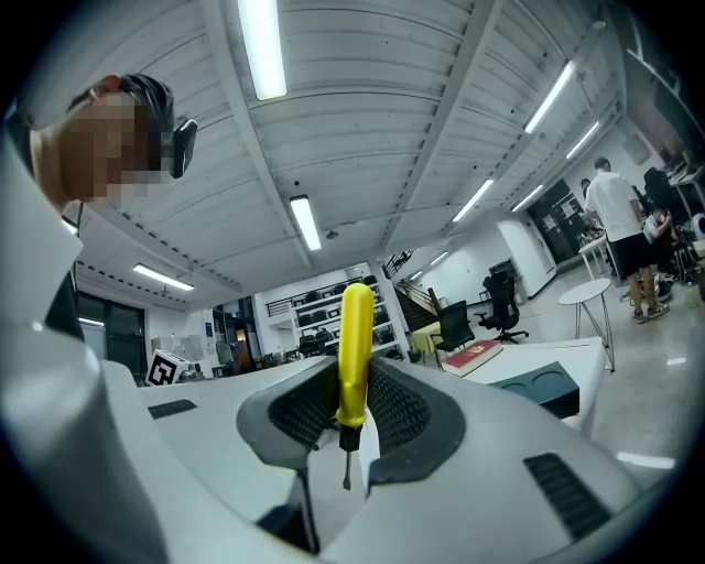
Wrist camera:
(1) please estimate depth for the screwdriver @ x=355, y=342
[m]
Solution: approx. 0.10 m
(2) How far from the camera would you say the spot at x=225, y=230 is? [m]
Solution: approx. 2.09 m
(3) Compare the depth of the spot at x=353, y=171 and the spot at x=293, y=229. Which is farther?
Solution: the spot at x=293, y=229
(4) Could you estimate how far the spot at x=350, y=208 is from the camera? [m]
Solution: approx. 2.70 m
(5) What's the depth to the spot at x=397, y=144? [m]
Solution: approx. 1.72 m
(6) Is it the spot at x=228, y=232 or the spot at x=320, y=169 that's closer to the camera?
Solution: the spot at x=320, y=169
